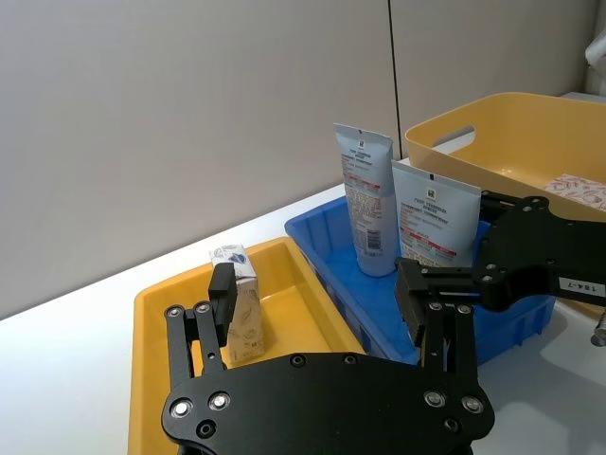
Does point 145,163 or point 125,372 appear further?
point 145,163

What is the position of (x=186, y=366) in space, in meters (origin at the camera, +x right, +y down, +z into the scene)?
(-0.043, 0.051, 0.137)

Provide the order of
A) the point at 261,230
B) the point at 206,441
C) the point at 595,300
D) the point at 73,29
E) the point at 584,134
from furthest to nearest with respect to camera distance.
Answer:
the point at 261,230
the point at 584,134
the point at 73,29
the point at 595,300
the point at 206,441

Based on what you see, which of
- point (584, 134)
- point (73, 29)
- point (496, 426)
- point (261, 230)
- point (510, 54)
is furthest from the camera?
point (510, 54)

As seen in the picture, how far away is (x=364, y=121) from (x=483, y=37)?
23.7cm

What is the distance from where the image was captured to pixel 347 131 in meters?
0.341

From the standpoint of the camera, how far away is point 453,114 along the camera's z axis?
0.458 meters

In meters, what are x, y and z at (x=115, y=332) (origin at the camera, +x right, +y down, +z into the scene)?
(-0.220, 0.123, 0.438)

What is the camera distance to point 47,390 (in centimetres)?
38.2

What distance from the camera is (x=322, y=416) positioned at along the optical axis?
104mm

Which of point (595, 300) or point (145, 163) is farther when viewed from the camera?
point (145, 163)

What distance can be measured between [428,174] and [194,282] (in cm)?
26.6

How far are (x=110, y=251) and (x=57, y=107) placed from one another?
19.1 centimetres

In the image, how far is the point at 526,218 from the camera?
22.5cm

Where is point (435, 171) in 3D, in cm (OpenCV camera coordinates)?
(14.8, -6.3, 41.2)

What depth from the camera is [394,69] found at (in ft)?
1.788

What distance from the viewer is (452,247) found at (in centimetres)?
25.6

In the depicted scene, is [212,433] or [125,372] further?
[125,372]

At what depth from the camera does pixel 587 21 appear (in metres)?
0.644

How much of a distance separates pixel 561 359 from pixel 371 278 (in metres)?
0.189

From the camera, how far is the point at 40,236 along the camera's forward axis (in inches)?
17.61

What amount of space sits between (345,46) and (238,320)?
390mm
